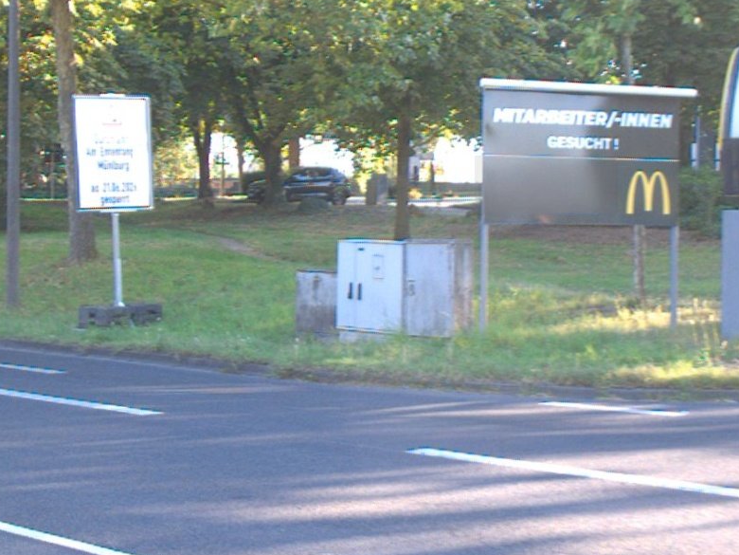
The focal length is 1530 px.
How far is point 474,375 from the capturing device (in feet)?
52.8

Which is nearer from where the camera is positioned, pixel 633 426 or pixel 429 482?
pixel 429 482

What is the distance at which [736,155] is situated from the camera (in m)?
18.0

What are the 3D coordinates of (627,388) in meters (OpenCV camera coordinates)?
(2.55, 1.04, 15.23)

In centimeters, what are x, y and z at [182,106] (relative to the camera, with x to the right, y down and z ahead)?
(-646, -560, 5252)

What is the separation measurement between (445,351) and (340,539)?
9.31 metres

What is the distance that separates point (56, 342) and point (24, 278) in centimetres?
760

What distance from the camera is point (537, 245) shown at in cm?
3806

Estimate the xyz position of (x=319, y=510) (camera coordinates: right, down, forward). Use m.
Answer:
(-0.28, 1.25, 8.68)

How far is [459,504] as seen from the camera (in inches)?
350

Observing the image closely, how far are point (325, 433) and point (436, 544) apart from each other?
4.30 m

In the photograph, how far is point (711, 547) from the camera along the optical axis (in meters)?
7.65

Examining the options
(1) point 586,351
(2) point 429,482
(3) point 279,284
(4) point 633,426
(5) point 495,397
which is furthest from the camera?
(3) point 279,284

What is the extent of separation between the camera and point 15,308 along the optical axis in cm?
2544

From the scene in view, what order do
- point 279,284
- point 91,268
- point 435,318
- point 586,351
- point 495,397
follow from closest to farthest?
point 495,397, point 586,351, point 435,318, point 279,284, point 91,268

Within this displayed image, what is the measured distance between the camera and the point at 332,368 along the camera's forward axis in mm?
17107

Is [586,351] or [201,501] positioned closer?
[201,501]

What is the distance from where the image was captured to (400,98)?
3266cm

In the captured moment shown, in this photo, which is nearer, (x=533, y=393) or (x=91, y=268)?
(x=533, y=393)

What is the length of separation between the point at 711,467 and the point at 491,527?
8.83 ft

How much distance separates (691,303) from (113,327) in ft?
25.8

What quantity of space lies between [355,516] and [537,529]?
1037mm

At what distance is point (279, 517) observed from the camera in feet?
27.6
